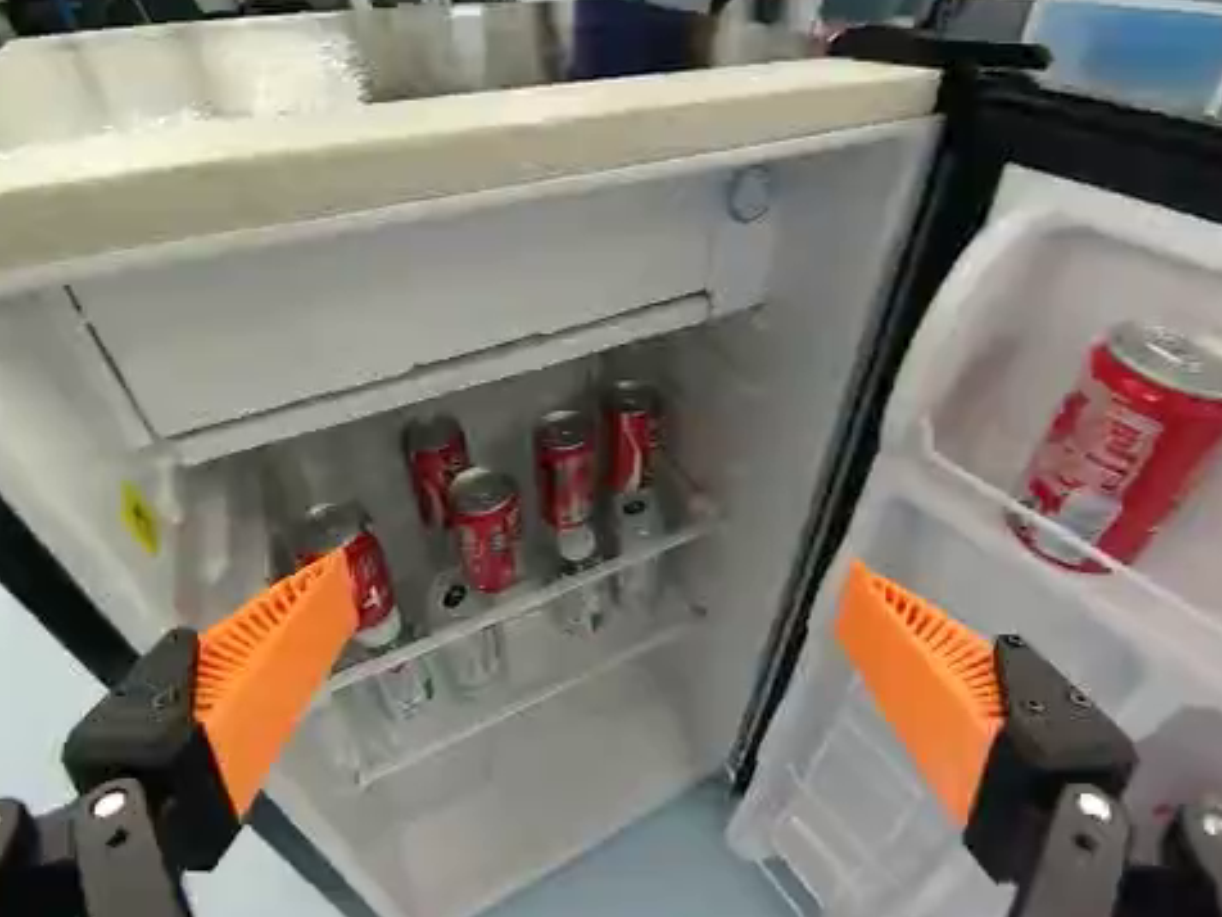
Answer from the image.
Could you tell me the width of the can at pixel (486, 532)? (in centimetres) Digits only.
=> 5.5
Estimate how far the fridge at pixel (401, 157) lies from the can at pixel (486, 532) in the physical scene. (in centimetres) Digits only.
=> 33.7
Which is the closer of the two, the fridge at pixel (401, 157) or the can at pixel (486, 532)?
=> fridge
